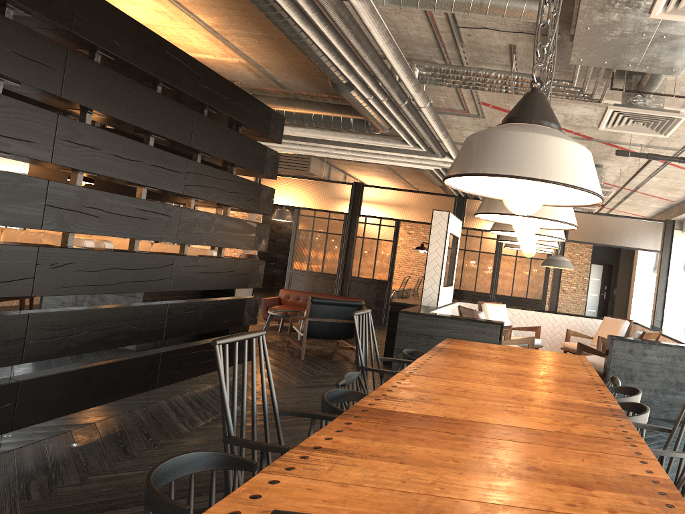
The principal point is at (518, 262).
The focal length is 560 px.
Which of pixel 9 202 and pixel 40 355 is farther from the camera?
pixel 40 355

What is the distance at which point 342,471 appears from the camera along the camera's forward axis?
1497mm

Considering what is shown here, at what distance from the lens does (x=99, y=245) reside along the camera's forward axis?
13.4ft

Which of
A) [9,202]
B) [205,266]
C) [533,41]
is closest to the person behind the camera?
[9,202]

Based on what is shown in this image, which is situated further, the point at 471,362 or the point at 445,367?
the point at 471,362

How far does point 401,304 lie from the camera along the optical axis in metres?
7.42

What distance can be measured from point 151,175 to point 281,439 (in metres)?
2.83

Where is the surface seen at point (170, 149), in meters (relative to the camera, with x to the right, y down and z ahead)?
(-3.55, -1.15, 5.67)

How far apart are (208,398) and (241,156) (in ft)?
7.20

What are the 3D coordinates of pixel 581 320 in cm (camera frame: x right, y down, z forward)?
(109, 100, 962)

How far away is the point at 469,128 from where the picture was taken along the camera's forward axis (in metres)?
6.85

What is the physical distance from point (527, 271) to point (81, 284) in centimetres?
847

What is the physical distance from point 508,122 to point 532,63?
3579 mm

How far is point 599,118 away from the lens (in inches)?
228

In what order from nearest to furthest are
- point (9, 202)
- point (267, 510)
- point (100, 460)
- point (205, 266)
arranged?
point (267, 510) < point (9, 202) < point (100, 460) < point (205, 266)

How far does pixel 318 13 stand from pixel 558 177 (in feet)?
9.18

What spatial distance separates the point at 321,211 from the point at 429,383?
8641mm

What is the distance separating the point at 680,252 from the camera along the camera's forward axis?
36.5 ft

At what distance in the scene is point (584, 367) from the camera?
12.9ft

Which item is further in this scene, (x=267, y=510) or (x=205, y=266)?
(x=205, y=266)

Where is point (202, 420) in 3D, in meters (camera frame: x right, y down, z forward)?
(-2.38, 1.19, 4.18)

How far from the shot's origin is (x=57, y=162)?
10.6 ft

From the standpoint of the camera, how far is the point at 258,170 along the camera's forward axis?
18.1 feet
